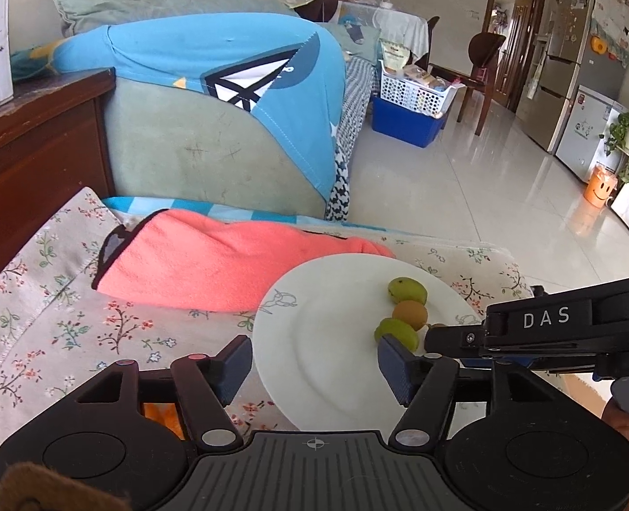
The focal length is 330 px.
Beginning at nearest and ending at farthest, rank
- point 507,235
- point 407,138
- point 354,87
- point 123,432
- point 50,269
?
point 123,432 < point 50,269 < point 354,87 < point 507,235 < point 407,138

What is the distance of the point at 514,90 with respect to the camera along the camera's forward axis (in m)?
3.539

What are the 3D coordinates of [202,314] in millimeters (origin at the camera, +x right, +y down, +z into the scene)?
(-97, 51, 273)

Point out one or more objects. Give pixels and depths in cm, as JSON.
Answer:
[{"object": "plate", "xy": [316, 310], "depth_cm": 27.9}]

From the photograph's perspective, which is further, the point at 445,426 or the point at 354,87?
the point at 354,87

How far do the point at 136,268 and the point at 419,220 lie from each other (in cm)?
96.3

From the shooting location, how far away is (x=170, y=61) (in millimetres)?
311

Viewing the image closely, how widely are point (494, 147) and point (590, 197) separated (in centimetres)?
79.9

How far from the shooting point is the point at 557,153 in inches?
88.32

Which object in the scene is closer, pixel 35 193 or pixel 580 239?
pixel 35 193

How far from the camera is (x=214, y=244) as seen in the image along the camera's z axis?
300mm

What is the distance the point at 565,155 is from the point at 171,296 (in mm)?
3064

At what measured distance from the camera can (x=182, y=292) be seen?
0.267m

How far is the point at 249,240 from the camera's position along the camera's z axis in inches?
12.54

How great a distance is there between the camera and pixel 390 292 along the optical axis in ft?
0.963

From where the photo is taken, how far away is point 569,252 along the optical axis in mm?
1110

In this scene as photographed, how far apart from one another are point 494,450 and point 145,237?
0.309 metres

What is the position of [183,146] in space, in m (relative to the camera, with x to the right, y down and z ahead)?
(-0.167, -0.139, 0.383)
